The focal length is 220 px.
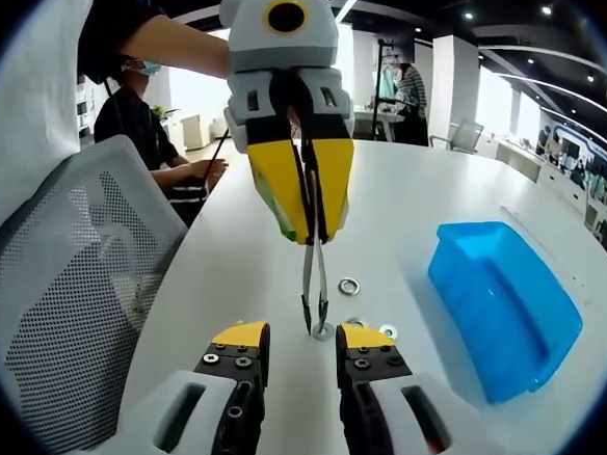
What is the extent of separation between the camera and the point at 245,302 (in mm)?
172

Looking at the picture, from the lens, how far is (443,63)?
259.3cm

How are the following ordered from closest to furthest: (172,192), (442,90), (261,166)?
(261,166) < (172,192) < (442,90)

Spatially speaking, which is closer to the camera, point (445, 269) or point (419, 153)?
point (445, 269)

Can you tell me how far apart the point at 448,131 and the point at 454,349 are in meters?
4.314

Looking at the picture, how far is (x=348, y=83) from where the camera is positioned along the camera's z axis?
3527mm

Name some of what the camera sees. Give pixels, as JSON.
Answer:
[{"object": "tweezers", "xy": [309, 273]}]

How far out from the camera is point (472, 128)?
1.698 m

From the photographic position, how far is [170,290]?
17.6 cm

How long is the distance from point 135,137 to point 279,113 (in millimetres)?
734

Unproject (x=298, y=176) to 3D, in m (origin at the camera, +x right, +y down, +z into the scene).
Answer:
(-0.002, -0.022, 0.092)

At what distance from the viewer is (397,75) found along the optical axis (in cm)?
139.6

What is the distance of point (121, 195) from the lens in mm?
186

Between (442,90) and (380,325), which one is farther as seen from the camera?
(442,90)

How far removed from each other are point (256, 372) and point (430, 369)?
130mm

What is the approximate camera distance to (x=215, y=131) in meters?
3.963

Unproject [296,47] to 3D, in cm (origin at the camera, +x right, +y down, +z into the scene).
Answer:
(-0.5, -12.1, 11.1)

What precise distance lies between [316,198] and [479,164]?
2.706 ft
